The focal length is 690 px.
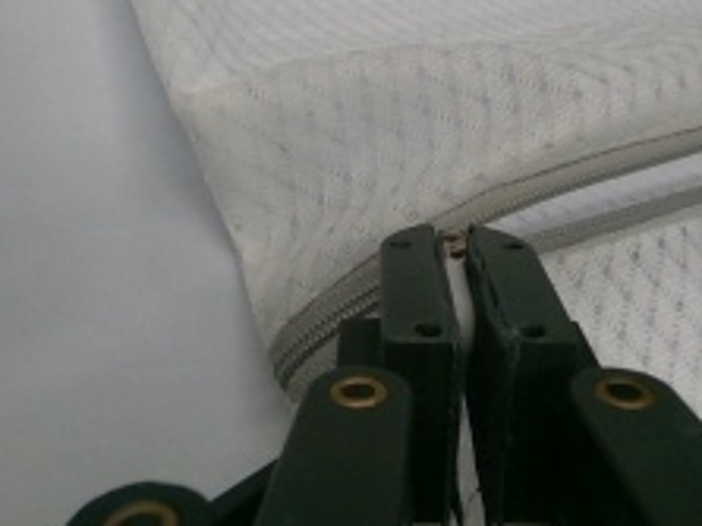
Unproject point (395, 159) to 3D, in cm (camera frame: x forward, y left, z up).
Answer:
(14.0, -0.9, 2.1)

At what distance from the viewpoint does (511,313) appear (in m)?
0.08

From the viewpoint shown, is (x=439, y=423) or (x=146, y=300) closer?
(x=439, y=423)

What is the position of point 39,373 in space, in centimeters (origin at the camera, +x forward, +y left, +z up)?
(12.5, 5.6, -2.0)

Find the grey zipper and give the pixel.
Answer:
(659,159)

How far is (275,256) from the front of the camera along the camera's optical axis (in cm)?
12.7

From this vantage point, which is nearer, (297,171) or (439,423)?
(439,423)

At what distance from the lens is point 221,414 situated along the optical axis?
12.5cm

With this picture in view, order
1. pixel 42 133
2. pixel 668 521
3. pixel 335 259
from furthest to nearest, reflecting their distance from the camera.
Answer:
pixel 42 133, pixel 335 259, pixel 668 521

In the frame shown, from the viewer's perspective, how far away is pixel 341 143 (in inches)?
5.49

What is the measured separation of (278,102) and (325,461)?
0.323ft

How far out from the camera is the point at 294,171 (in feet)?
0.45

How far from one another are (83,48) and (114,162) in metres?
0.04

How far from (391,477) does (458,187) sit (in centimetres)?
8.9

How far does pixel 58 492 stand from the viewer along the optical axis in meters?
0.11

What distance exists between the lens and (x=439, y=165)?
0.14m

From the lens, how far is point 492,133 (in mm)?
148

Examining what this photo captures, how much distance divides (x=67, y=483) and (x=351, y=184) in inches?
2.86
